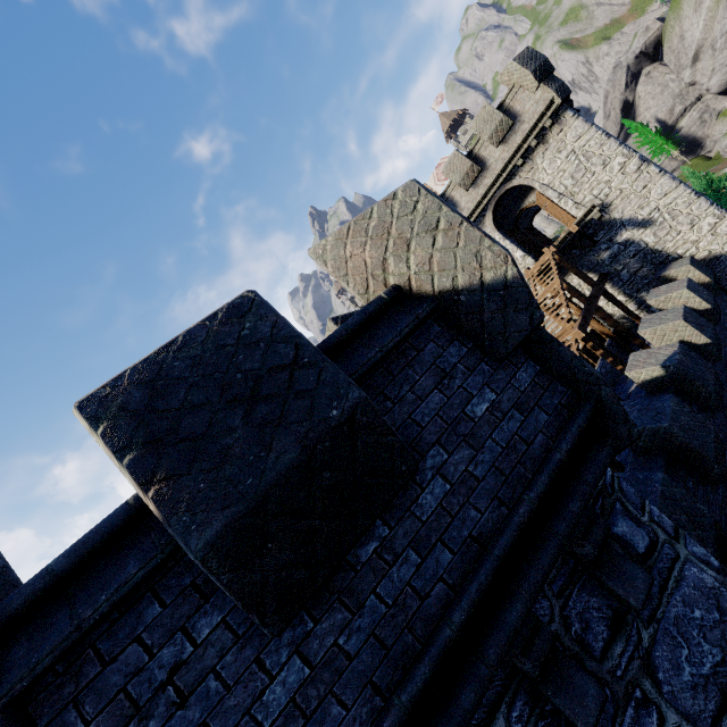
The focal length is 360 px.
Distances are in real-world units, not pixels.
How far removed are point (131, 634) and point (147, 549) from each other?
45 centimetres

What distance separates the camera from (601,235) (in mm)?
19141

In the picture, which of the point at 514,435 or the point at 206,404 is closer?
the point at 206,404

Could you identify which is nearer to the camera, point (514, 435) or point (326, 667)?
point (326, 667)

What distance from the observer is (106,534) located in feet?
7.72

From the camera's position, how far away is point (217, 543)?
198 cm

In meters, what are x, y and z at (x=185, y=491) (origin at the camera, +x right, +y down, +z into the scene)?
(-1.00, 0.72, 2.05)

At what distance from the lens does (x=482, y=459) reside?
9.75 ft

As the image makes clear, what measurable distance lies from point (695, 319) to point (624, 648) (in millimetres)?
14025

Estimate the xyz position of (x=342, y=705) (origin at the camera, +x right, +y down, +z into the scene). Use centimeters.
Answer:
(-13, 205, 217)

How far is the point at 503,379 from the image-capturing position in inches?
131

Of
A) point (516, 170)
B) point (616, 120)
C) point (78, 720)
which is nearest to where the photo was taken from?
point (78, 720)

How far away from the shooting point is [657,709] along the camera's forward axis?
2842mm

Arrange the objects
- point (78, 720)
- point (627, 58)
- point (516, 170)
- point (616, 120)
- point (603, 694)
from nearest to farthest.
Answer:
point (78, 720), point (603, 694), point (516, 170), point (627, 58), point (616, 120)

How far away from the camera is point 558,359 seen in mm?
3414

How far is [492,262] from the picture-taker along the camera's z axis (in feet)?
10.8

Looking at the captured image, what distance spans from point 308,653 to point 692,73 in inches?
3533

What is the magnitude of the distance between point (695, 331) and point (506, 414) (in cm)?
1349

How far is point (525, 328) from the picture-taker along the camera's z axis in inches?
128

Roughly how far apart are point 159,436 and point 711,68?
286 ft

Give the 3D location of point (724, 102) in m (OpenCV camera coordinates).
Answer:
(57.55, -41.60, 58.00)

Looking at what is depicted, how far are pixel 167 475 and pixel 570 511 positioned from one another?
302cm
